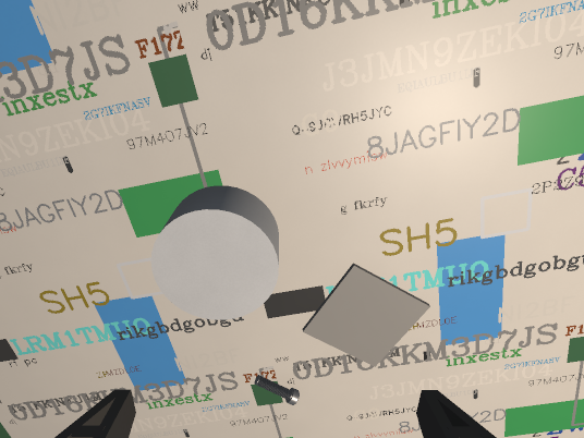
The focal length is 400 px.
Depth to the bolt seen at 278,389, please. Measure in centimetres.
23.5 centimetres or so.
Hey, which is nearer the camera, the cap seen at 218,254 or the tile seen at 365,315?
The cap is nearer the lens.
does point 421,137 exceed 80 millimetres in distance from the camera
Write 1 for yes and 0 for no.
1
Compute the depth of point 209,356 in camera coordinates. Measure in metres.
Somewhere near 0.232 metres.
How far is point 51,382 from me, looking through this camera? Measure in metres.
Roughly 0.238 metres from the viewpoint.
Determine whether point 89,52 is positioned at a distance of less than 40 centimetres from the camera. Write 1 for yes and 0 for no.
1
